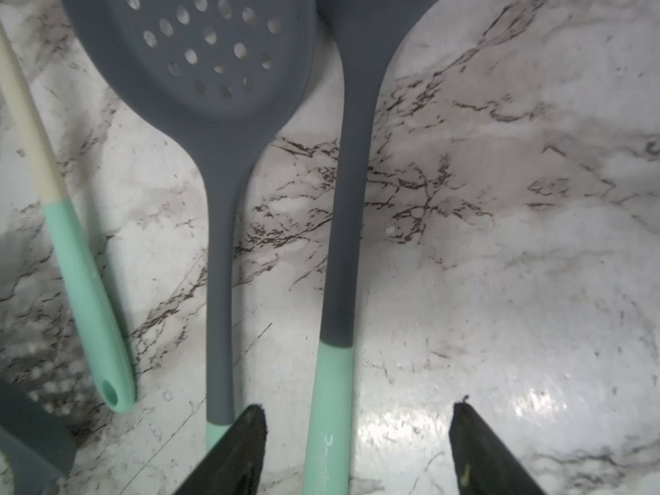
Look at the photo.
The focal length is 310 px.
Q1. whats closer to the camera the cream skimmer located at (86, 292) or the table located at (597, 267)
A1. table

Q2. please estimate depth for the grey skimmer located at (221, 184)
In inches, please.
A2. 5.6

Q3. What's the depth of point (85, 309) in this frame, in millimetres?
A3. 171

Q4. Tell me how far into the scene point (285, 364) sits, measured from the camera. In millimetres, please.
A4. 154

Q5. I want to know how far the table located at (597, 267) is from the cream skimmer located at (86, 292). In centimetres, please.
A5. 23.7

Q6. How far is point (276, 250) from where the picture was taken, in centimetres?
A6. 15.2

